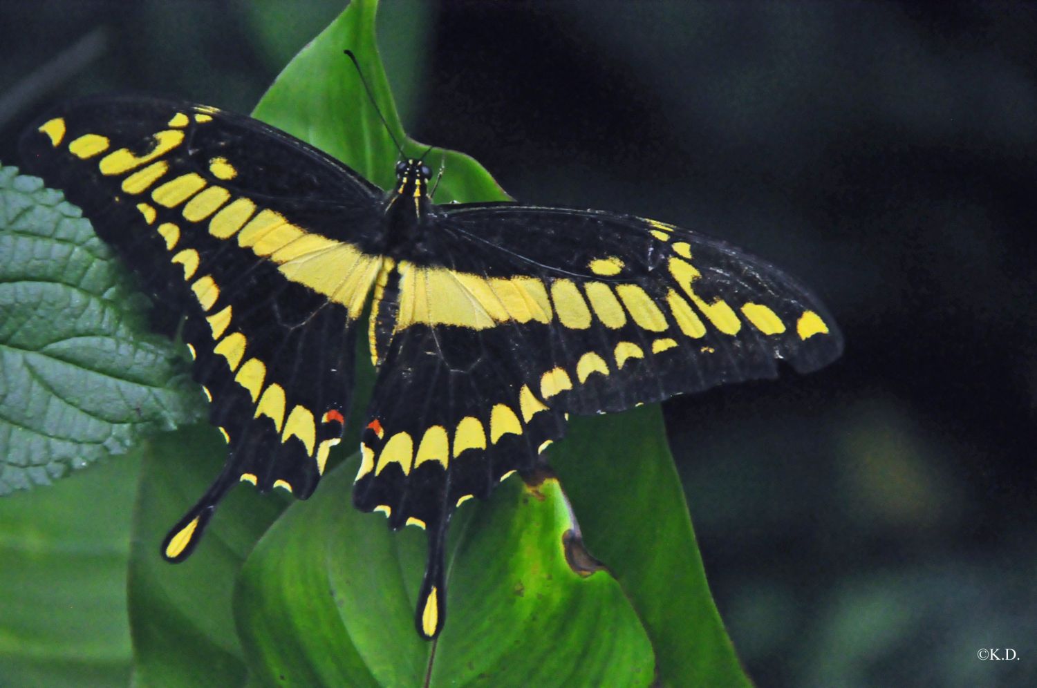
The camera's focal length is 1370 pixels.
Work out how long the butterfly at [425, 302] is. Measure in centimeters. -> ~11.0 cm
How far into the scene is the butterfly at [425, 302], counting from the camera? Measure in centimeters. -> ~19.0 cm
